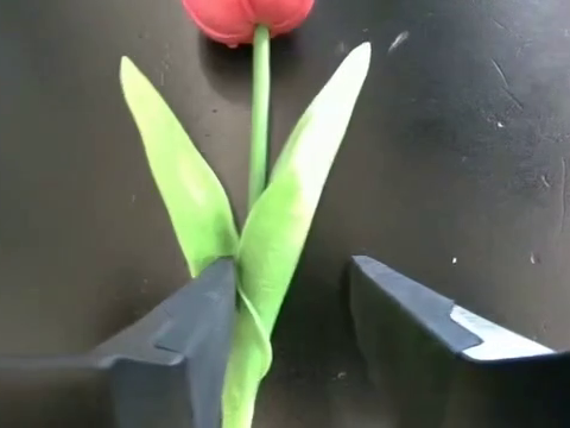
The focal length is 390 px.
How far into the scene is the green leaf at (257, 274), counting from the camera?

9.3 cm

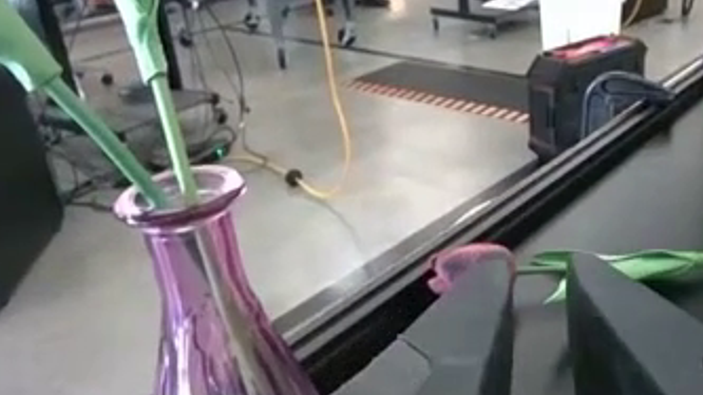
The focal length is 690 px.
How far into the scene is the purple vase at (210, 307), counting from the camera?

20.7 cm

